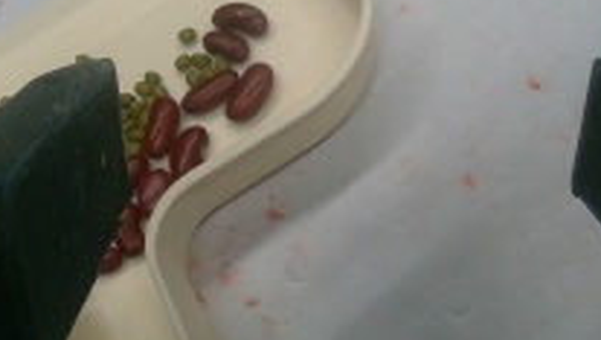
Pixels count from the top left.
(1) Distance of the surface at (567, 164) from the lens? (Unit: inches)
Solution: 5.4 in, roughly.
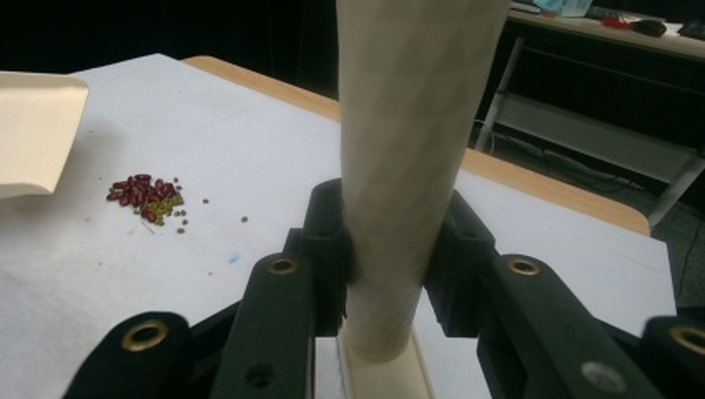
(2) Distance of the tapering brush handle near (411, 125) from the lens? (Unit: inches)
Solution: 2.4 in, roughly.
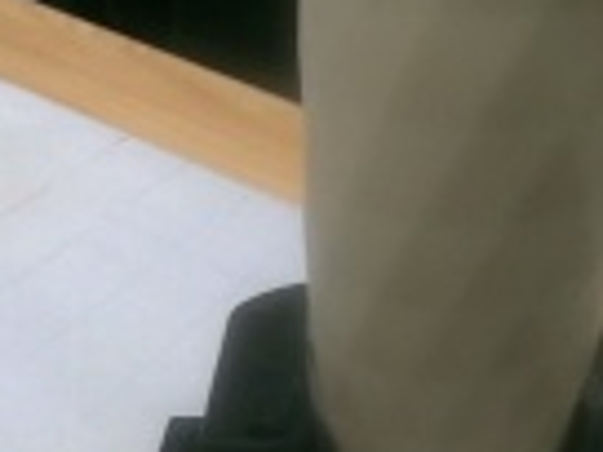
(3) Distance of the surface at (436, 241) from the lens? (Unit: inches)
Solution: 2.6 in, roughly.
